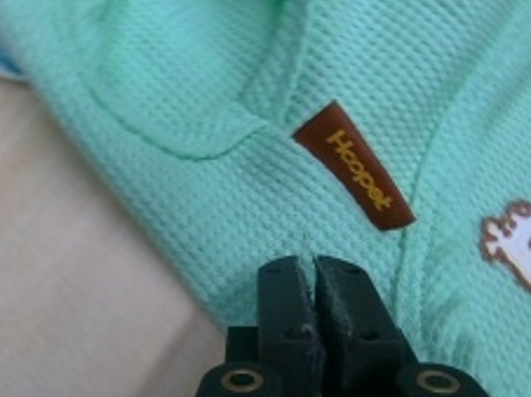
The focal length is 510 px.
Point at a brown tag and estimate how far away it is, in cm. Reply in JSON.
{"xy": [327, 135], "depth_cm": 10.2}
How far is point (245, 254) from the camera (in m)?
0.097
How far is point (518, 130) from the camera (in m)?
0.119
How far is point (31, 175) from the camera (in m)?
0.120
